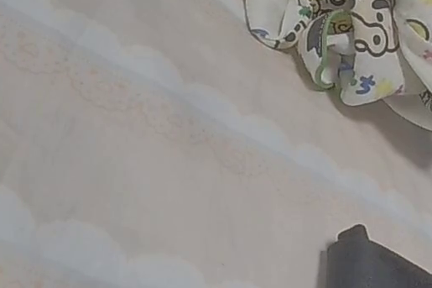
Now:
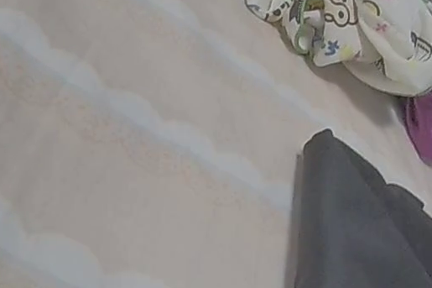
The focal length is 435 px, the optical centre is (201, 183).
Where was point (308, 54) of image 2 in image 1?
[333, 88]
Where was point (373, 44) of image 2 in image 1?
[420, 75]
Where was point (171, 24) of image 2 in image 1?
[139, 89]
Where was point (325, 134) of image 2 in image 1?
[356, 234]
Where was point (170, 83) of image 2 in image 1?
[137, 193]
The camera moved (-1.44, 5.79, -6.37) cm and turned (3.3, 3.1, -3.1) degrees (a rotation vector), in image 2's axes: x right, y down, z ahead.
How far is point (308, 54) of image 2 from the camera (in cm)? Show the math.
Match in image 1: (333, 88)
Lens distortion: too large to triangulate
Depth ≈ 30.6 cm
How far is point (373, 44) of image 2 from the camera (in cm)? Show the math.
Match in image 1: (420, 75)
Lens distortion: too large to triangulate
Depth ≈ 27.1 cm
